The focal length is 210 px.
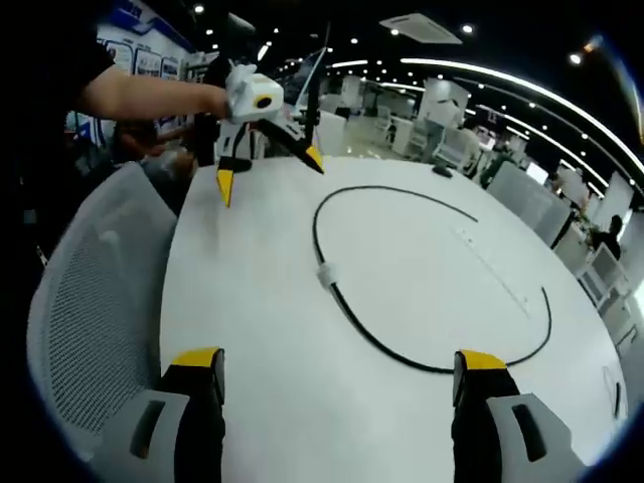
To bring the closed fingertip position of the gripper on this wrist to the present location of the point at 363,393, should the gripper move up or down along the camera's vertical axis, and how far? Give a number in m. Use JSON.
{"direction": "down", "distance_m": 0.085}

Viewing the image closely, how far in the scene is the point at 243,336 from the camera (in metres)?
0.210

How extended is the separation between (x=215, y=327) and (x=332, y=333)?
0.137m

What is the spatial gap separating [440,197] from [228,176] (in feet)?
2.014

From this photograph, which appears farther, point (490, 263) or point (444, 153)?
point (444, 153)

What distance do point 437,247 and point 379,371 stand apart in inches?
11.41

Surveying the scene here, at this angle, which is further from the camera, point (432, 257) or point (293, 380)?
point (432, 257)

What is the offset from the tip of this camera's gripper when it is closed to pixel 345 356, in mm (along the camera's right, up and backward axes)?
(13, -55, -86)

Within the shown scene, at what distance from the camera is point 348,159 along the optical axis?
74.6 cm

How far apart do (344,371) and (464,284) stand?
10.42 inches

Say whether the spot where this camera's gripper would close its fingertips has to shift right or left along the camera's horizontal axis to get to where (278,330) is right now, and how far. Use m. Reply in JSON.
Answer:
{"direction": "left", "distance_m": 0.062}

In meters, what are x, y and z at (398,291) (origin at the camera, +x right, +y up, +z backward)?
(0.100, -0.060, -0.293)

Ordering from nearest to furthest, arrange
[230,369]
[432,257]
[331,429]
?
[331,429] → [230,369] → [432,257]

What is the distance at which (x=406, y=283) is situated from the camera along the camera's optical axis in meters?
0.308

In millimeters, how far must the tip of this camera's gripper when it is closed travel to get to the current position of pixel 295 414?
104

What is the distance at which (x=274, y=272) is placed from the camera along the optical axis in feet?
0.951

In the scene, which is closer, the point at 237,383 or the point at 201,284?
the point at 237,383

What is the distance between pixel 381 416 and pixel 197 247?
13.73 inches

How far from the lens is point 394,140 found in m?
3.660

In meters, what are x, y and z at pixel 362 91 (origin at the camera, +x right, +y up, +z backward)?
(0.855, 4.122, -4.376)

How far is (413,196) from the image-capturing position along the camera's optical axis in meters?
0.571

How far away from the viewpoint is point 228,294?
249 millimetres

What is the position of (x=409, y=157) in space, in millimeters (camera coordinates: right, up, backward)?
(1487, 1732, -3547)

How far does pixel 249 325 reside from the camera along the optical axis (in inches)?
8.73

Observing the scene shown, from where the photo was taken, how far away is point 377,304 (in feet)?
0.893

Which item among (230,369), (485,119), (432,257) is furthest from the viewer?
(485,119)

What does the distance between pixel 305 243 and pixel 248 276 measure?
0.112 meters
